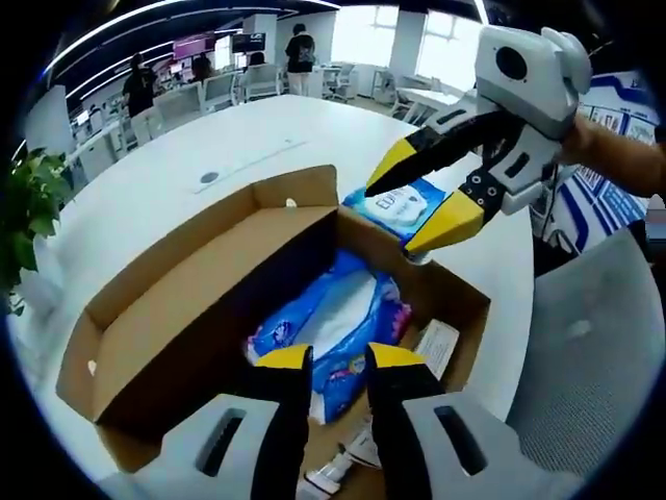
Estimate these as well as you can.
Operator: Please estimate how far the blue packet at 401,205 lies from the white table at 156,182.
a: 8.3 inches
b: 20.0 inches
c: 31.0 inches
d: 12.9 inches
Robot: b
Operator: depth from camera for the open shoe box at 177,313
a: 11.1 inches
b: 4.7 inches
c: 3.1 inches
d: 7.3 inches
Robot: b
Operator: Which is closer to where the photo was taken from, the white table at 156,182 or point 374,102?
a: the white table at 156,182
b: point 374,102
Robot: a
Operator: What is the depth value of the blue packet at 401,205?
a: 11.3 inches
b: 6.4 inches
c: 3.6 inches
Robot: a
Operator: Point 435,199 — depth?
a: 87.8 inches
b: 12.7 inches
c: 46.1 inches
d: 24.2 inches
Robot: b
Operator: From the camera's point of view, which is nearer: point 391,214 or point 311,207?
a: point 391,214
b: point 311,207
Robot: b
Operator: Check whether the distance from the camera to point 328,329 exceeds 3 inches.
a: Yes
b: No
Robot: a
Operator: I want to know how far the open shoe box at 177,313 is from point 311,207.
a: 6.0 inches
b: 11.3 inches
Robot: a
